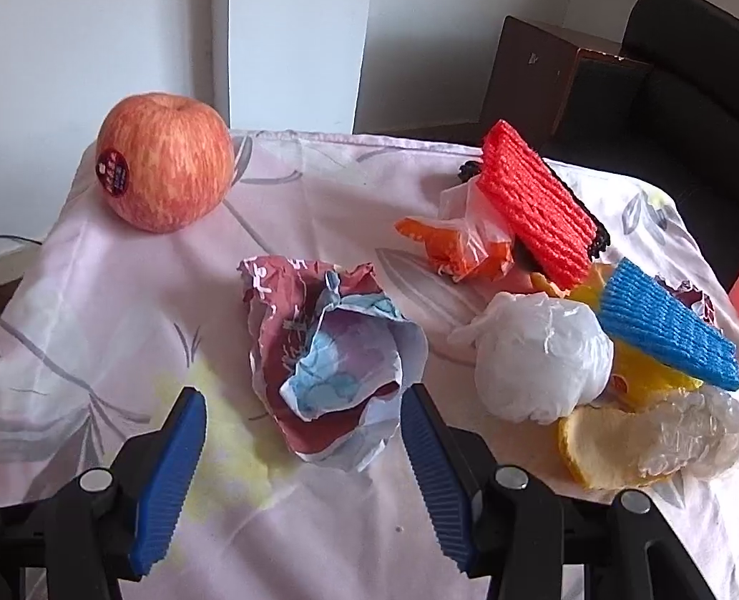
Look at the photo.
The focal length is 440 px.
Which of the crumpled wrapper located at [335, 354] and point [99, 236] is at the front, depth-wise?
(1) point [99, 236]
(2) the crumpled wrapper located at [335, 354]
2
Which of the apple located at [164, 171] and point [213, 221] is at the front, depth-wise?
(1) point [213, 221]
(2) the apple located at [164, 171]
2
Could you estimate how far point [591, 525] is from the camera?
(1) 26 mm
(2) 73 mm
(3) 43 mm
2
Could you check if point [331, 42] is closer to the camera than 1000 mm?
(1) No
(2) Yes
2
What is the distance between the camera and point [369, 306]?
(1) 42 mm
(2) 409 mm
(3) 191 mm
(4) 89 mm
3
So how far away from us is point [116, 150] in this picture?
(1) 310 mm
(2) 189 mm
2
